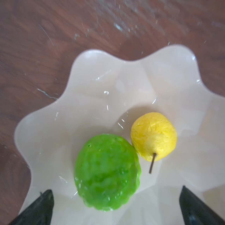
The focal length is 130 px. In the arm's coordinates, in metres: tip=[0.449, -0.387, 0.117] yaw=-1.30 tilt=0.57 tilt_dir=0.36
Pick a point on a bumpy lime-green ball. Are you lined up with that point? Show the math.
Bumpy lime-green ball: at (107, 172)
Where the gripper would land: (117, 182)
Error right in the image ≈ -0.009 m
Error up in the image ≈ 0.009 m
Image right, in the arm's axes = (cos(yaw), sin(yaw)) = (cos(-1.30), sin(-1.30)) = (0.267, -0.964)
Image up, in the arm's axes = (-sin(yaw), cos(yaw)) = (0.964, 0.267)
Move = error right × image right + error up × image up = -0.009 × (0.267, -0.964) + 0.009 × (0.964, 0.267) = (0.006, 0.011) m
New position = tip + move = (0.449, -0.387) + (0.006, 0.011) = (0.455, -0.376) m
Distance to move = √(0.006² + 0.011²) = 0.013 m
Lined up (within 0.02 m)? 0.013 < 0.02, so yes
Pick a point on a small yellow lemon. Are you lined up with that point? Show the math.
Small yellow lemon: at (154, 136)
Where the gripper would land: (117, 182)
Error right in the image ≈ 0.038 m
Error up in the image ≈ 0.039 m
Image right, in the arm's axes = (cos(yaw), sin(yaw)) = (cos(-1.30), sin(-1.30)) = (0.267, -0.964)
Image up, in the arm's axes = (-sin(yaw), cos(yaw)) = (0.964, 0.267)
Move = error right × image right + error up × image up = 0.038 × (0.267, -0.964) + 0.039 × (0.964, 0.267) = (0.048, -0.026) m
New position = tip + move = (0.449, -0.387) + (0.048, -0.026) = (0.497, -0.413) m
Distance to move = √(0.048² + (-0.026)²) = 0.055 m
Lined up (within 0.02 m)? 0.055 ≥ 0.02, so no
